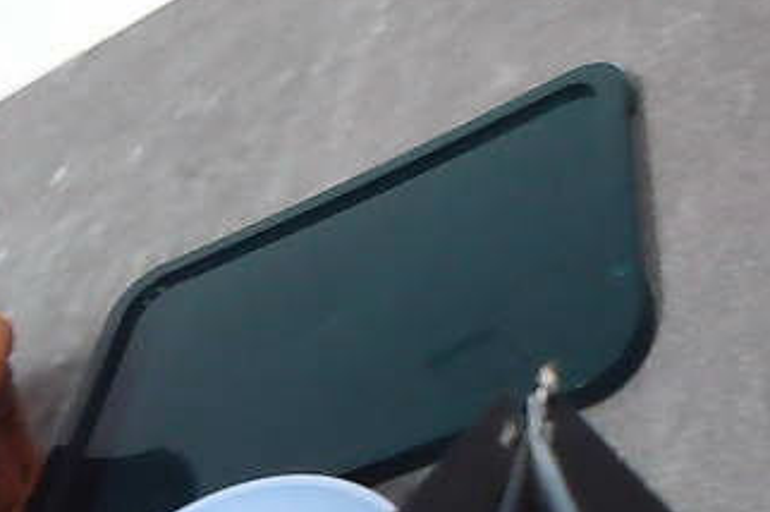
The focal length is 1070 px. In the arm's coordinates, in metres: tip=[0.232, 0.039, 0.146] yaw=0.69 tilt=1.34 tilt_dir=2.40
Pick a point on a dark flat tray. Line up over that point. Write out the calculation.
Dark flat tray: at (379, 300)
Where the gripper would land: below the image
Gap right in the image ≈ -0.127 m
Gap up in the image ≈ 0.215 m
Image right, in the arm's axes = (cos(yaw), sin(yaw)) = (cos(0.69), sin(0.69)) = (0.771, 0.637)
Image up, in the arm's axes = (-sin(yaw), cos(yaw)) = (-0.637, 0.771)
Move = gap right × image right + gap up × image up = -0.127 × (0.771, 0.637) + 0.215 × (-0.637, 0.771) = (-0.235, 0.085) m
New position = tip + move = (0.232, 0.039) + (-0.235, 0.085) = (-0.003, 0.124) m
Distance to move = √((-0.235)² + 0.085²) = 0.250 m
Already lined up (within 0.02 m)? 0.250 ≥ 0.02, so no
